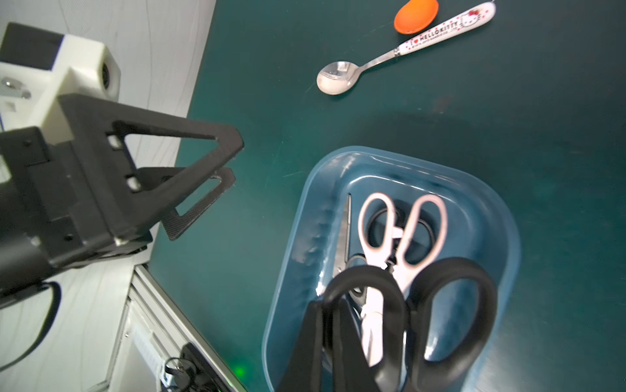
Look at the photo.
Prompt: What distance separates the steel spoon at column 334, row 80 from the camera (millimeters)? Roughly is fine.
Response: 258

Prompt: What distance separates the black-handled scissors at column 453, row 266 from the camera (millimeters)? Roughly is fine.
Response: 91

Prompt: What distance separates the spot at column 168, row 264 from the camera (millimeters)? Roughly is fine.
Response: 404

